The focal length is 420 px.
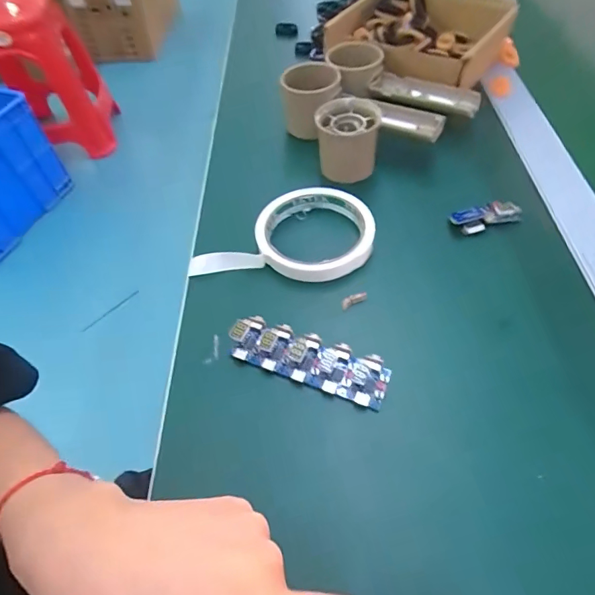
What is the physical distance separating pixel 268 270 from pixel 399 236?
12.3 centimetres

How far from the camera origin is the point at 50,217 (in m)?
1.353

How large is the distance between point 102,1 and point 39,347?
120.8 cm

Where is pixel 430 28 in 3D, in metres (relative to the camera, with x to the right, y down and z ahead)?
(0.155, -0.312, 0.493)

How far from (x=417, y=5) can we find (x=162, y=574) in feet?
1.935

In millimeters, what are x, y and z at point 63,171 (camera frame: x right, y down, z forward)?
(-749, -403, 1359)

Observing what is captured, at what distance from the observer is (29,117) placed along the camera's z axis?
1.199 m

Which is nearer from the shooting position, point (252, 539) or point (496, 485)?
point (252, 539)

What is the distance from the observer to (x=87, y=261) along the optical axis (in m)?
1.452

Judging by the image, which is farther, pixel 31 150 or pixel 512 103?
pixel 31 150

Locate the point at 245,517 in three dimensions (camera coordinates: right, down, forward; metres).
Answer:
(-0.024, 0.103, 0.200)

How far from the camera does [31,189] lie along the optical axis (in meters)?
1.301

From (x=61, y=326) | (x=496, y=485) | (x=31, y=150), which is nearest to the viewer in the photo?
(x=496, y=485)

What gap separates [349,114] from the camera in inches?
14.93

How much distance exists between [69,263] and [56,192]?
23.1cm

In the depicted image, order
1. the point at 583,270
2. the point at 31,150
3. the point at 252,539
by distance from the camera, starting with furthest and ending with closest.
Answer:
1. the point at 31,150
2. the point at 583,270
3. the point at 252,539

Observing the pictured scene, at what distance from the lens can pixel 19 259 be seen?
1298 millimetres

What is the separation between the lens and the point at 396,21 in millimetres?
490

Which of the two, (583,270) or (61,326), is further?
(61,326)

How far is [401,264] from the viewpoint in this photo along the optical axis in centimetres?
37.2

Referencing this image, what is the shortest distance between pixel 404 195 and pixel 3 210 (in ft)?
4.262

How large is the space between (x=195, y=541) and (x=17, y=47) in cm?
147.9

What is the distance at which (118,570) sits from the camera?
0.541ft
